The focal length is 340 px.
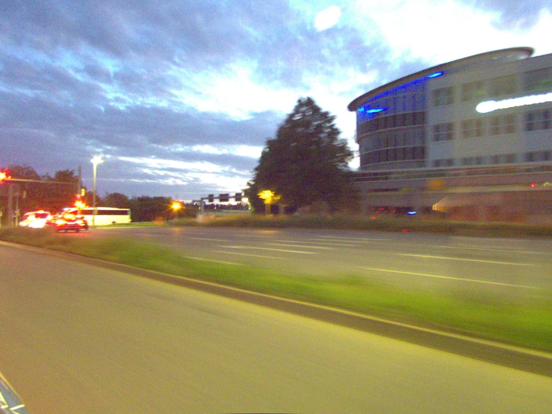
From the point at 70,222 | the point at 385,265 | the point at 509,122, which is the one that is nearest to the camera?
the point at 385,265

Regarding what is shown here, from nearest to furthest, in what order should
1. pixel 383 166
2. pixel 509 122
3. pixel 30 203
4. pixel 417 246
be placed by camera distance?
pixel 417 246, pixel 509 122, pixel 383 166, pixel 30 203

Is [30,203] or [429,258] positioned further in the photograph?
[30,203]

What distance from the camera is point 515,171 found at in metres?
29.1

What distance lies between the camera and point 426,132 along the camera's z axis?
37490 millimetres

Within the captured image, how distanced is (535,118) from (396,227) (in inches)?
1024

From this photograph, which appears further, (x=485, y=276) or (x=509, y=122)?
(x=509, y=122)

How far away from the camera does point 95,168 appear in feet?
190

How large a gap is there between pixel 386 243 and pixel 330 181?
1764 centimetres

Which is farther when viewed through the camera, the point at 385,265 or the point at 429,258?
the point at 429,258

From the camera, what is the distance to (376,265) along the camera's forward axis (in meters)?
9.24

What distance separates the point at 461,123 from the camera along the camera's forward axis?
35866mm

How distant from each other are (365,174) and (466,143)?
10.2 meters

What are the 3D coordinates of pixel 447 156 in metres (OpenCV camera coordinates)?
(17.77, -5.07, 36.36)

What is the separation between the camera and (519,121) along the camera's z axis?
32974 millimetres

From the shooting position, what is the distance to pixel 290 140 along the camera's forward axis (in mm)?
32608

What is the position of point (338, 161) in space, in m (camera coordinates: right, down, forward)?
(6.07, -4.28, 33.82)

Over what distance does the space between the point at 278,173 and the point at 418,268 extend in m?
25.1

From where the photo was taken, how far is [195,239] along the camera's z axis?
57.3 ft

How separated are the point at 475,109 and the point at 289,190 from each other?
2781cm

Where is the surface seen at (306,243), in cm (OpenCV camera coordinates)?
(132, 154, 1515)

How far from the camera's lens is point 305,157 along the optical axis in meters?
33.4

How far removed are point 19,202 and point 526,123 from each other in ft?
300
